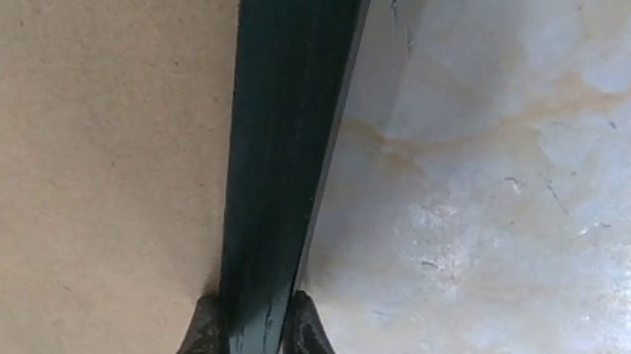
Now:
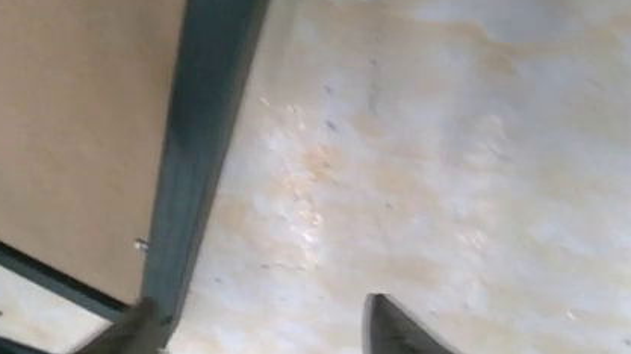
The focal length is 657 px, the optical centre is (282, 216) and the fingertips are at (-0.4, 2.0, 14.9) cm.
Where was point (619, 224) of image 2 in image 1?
[569, 329]
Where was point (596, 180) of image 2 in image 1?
[536, 285]
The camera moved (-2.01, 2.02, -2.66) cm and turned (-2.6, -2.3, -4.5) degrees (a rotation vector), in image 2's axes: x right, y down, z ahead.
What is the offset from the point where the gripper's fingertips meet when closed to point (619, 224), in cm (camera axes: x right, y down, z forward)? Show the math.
Same point in image 1: (569, 329)
Lens distortion: small
With the camera's turn undone = (569, 329) rotated by (2.6, 2.3, 4.5) degrees = (590, 324)
Shift in y = 324 - 224 = 100 px
Pixels from centre = 324 - 216 = 108 px
Depth = (focal length · move down - pixels from centre · move ahead) / shift = (657 · 2.02 - 108 · (-2.66)) / 100 = (1327.14 - (-287.28)) / 100 = 1614.42 / 100 = 16.1 cm
Right of the camera = (x - centre x) · depth / focal length = (619 - 282) · 16.1 / 657 = 8.3 cm
Down from the camera = (y - centre y) · depth / focal length = (224 - 216) · 16.1 / 657 = 0.2 cm
From the fingertips = (right, down, depth) - fingertips = (8.3, 0.2, 16.1) - (-0.4, 2.0, 14.9) = (8.7, -1.8, 1.2) cm
If I closed now, would that point be between the fingertips? no
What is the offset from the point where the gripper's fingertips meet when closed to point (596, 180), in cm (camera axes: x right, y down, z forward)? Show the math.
Same point in image 1: (536, 285)
Lens distortion: small
With the camera's turn undone = (536, 285) rotated by (2.6, 2.3, 4.5) degrees = (560, 277)
Shift in y = 277 - 180 = 97 px
Pixels from centre = 277 - 216 = 61 px
Depth = (focal length · move down - pixels from centre · move ahead) / shift = (657 · 2.02 - 61 · (-2.66)) / 97 = (1327.14 - (-162.26)) / 97 = 1489.4 / 97 = 15.4 cm
Right of the camera = (x - centre x) · depth / focal length = (596 - 282) · 15.4 / 657 = 7.4 cm
Down from the camera = (y - centre y) · depth / focal length = (180 - 216) · 15.4 / 657 = -0.8 cm
From the fingertips = (right, down, depth) - fingertips = (7.4, -0.8, 15.4) - (-0.4, 2.0, 14.9) = (7.8, -2.8, 0.5) cm
If I closed now, would that point be between the fingertips? no
